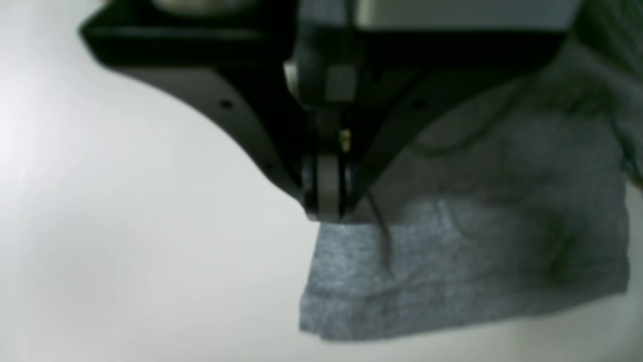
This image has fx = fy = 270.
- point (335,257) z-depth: 131 mm.
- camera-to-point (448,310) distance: 139 mm.
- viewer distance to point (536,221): 155 mm.
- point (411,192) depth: 143 mm.
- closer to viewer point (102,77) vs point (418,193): Point (102,77).
